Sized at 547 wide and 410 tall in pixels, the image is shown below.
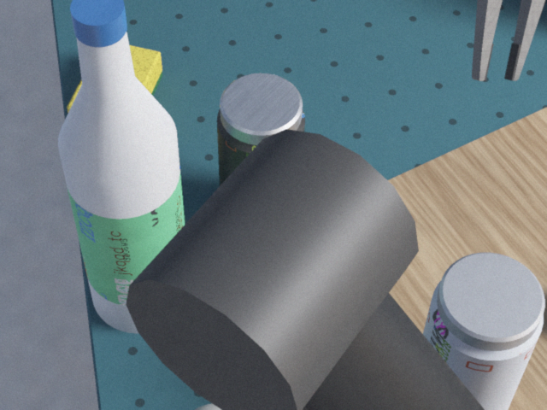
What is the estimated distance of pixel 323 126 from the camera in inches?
37.71

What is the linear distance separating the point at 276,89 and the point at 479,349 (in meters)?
0.243

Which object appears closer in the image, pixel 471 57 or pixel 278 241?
pixel 278 241

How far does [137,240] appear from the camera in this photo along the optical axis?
735 millimetres

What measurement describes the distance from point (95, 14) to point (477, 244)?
0.405m

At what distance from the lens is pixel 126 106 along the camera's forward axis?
660 millimetres

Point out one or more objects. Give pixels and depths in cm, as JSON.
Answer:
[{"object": "jar", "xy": [486, 324], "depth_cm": 66.9}]

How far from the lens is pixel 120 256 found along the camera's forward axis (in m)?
0.749

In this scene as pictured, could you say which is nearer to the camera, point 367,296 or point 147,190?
point 367,296

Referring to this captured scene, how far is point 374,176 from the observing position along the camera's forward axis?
38.7cm

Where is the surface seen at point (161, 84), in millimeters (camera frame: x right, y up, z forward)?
(-100, 107, 984)

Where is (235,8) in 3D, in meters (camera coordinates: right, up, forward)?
(-0.036, 0.187, 1.043)

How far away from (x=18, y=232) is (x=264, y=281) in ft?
4.302

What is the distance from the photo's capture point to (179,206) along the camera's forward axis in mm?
752

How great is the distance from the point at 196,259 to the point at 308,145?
6.1 centimetres

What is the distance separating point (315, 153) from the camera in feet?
1.273

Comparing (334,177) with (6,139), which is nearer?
(334,177)

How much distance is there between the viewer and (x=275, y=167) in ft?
1.271
